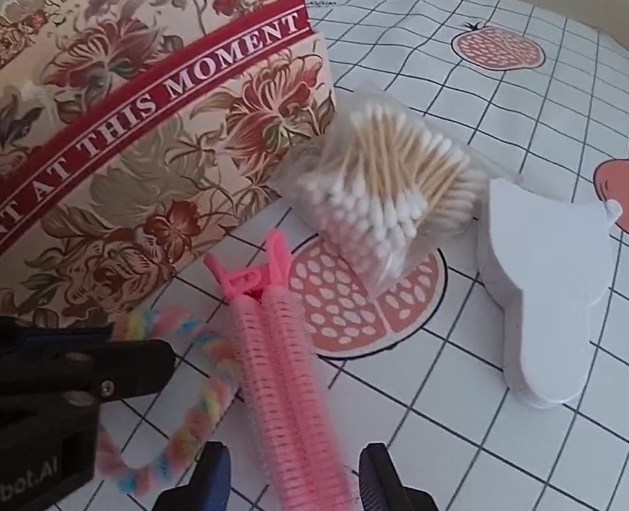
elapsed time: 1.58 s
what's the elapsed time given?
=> The elapsed time is 1.58 s.
What depth would a depth sensor at the camera report for point 88,92? Round it.
=> Somewhere near 11 centimeters.
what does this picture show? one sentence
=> It shows a robot gripper's view of a pink roller clip, cotton swabs and a few other small items on a grid-patterned cloth.
Who's farther from the camera here, point 454,254 or the pink hair roller clip at 290,407?
=> I think point 454,254.
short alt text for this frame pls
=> Gripper above small personal care items
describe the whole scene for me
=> A gripper is over a white cloth with a black grid and pink fruit prints. On the cloth are a pink hair roller clip, a fuzzy pastel rainbow loop, a clear bag of cotton swabs and a white plastic object with a wide end and a narrower rounded end. A floral box or bag with a red lettered band sits at the upper left.
